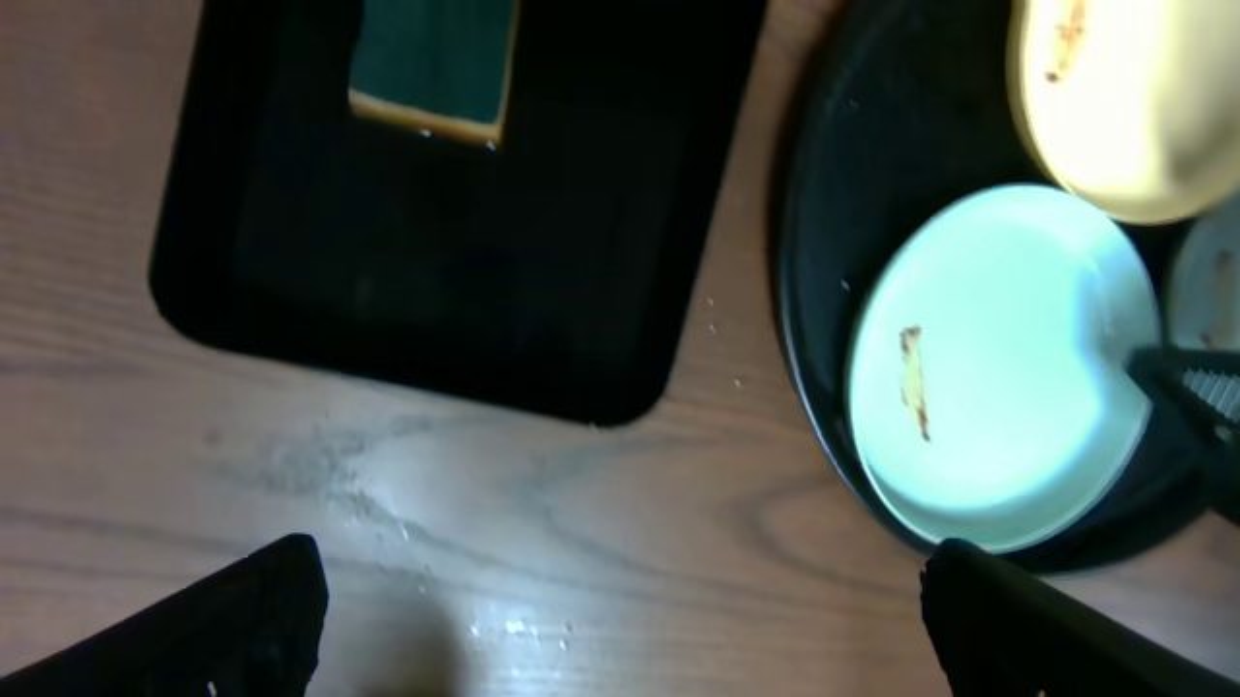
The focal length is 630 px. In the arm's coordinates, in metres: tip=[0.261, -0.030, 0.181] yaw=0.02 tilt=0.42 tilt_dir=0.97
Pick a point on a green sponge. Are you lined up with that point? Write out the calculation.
Green sponge: pixel (433, 55)
Going straight down, the gripper lands at: (514, 378)
Error right in the picture: about -0.030 m
Error up in the picture: about 0.126 m
Picture right, in the arm's axes = (cos(yaw), sin(yaw)) = (cos(0.02), sin(0.02)) = (1.000, 0.020)
Picture up, in the arm's axes = (-sin(yaw), cos(yaw)) = (-0.020, 1.000)
Move = error right * picture right + error up * picture up = -0.030 * (1.000, 0.020) + 0.126 * (-0.020, 1.000) = (-0.033, 0.125) m
New position = tip + move = (0.261, -0.030) + (-0.033, 0.125) = (0.228, 0.095) m
Length of the move = sqrt((-0.033)^2 + 0.125^2) = 0.129 m
Lined up (within 0.02 m)? 0.129 >= 0.02, so no
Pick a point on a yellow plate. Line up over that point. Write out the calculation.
Yellow plate: pixel (1120, 64)
Going straight down, the gripper lands at: (514, 378)
Error right in the picture: about 0.305 m
Error up in the picture: about 0.154 m
Picture right, in the arm's axes = (cos(yaw), sin(yaw)) = (cos(0.02), sin(0.02)) = (1.000, 0.020)
Picture up, in the arm's axes = (-sin(yaw), cos(yaw)) = (-0.020, 1.000)
Move = error right * picture right + error up * picture up = 0.305 * (1.000, 0.020) + 0.154 * (-0.020, 1.000) = (0.302, 0.160) m
New position = tip + move = (0.261, -0.030) + (0.302, 0.160) = (0.563, 0.130) m
Length of the move = sqrt(0.302^2 + 0.160^2) = 0.342 m
Lined up already (within 0.02 m)? 0.342 >= 0.02, so no
